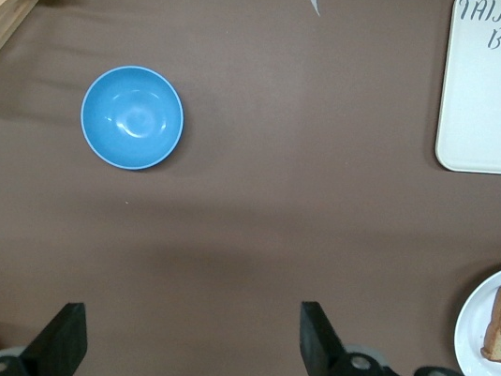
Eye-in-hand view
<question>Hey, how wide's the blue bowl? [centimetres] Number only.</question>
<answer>13.3</answer>
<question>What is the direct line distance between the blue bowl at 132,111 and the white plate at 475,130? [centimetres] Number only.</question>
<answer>49.8</answer>
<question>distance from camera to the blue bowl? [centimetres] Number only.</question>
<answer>50.8</answer>
